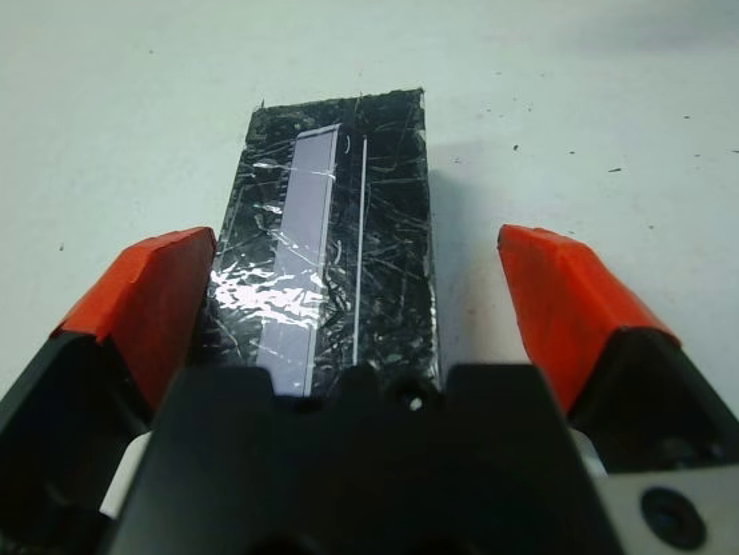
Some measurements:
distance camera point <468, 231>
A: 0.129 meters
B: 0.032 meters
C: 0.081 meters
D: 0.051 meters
A
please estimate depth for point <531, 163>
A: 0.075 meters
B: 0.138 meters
B
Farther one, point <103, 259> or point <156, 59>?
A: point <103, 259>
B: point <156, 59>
B
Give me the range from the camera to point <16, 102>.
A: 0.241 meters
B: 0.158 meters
A
